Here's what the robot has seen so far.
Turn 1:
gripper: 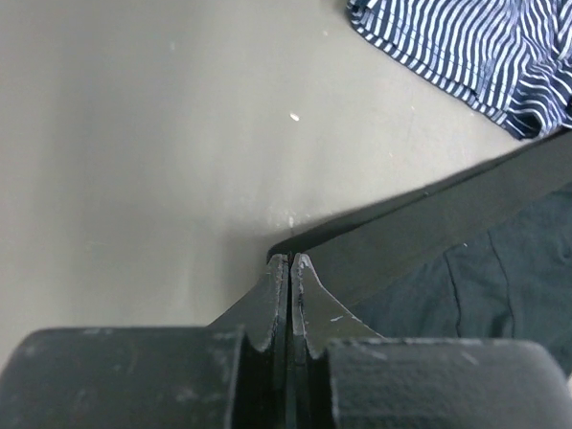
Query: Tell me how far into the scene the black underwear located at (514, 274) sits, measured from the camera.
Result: 0.280 m
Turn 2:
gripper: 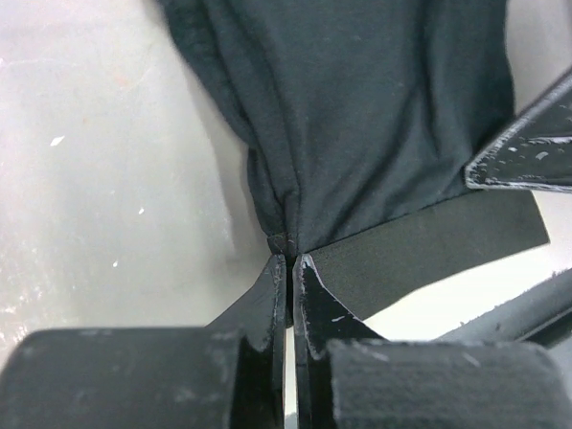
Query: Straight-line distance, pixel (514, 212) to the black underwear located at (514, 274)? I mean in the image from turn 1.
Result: 0.048 m
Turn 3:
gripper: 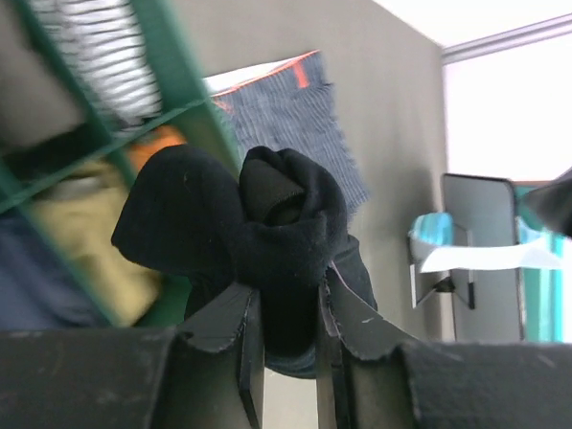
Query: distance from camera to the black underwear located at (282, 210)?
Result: 0.113 m
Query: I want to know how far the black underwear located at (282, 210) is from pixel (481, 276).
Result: 0.628 m
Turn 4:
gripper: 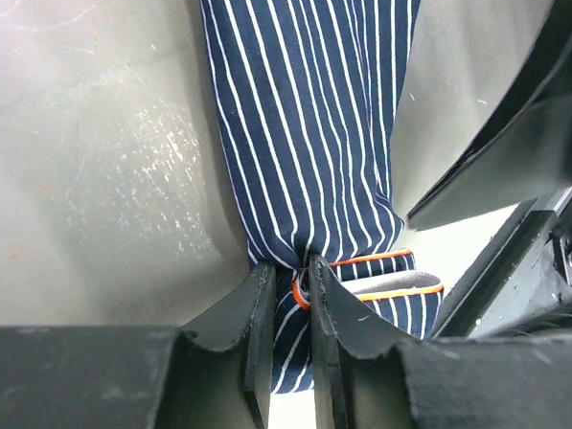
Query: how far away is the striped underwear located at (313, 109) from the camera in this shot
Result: 0.140 m
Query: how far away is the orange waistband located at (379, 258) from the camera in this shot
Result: 0.160 m
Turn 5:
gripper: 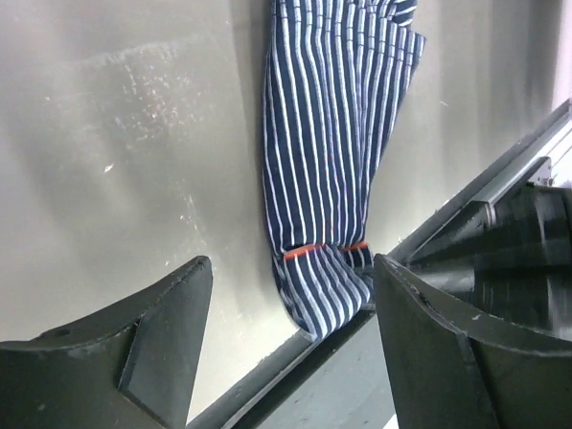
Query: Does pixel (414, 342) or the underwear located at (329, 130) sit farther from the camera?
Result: The underwear located at (329, 130)
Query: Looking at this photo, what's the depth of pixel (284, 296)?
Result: 0.206 m
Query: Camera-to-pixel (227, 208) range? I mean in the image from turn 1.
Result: 0.189 m
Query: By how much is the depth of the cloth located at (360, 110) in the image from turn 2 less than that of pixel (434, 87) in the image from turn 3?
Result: 0.618 m
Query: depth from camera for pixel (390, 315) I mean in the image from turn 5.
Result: 0.122 m
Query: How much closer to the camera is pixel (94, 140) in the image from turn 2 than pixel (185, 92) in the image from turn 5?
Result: 0.026 m
